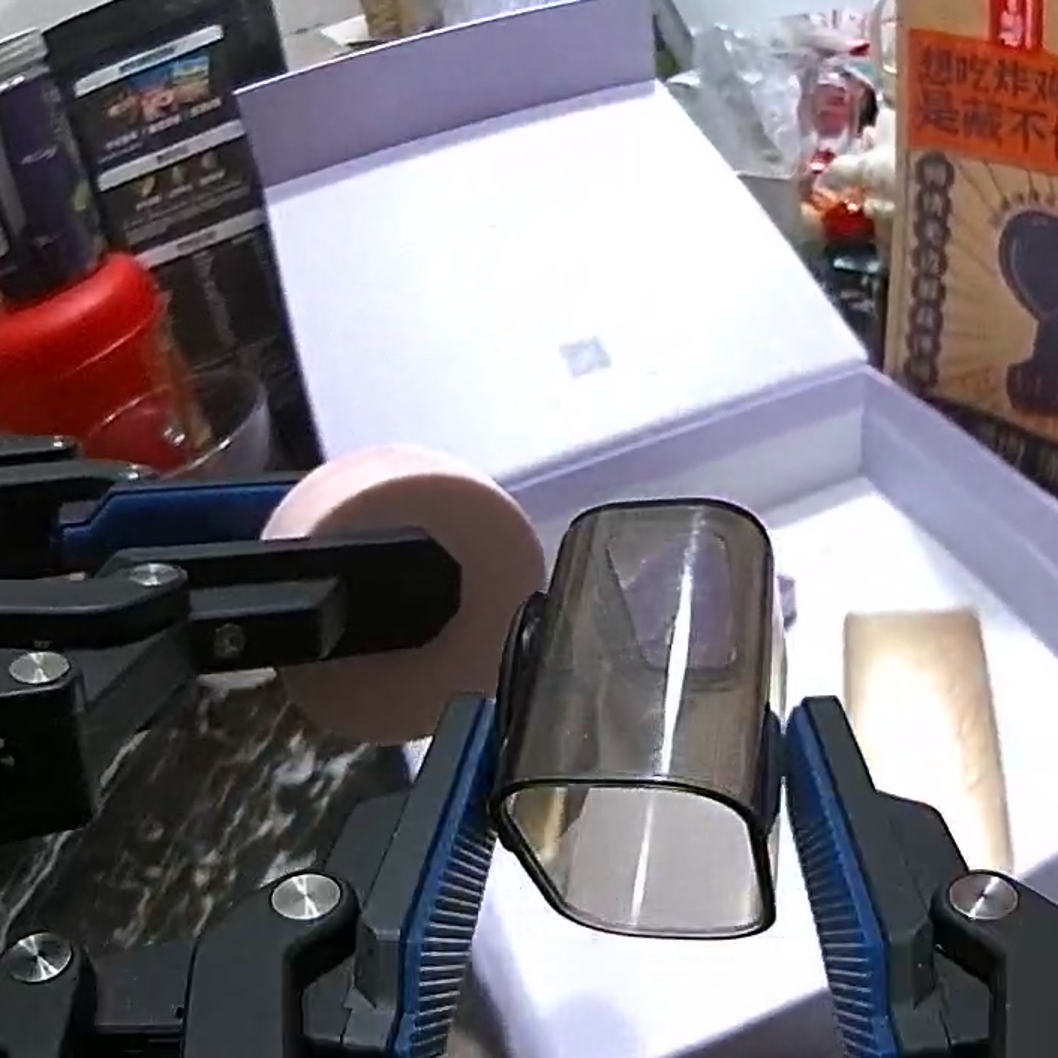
In this picture, how far from the camera is the smoky translucent cap? The camera is 3.6 inches from the smoky translucent cap.
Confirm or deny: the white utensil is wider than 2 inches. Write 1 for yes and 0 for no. I can't answer that: there isn't a white utensil in the photo.
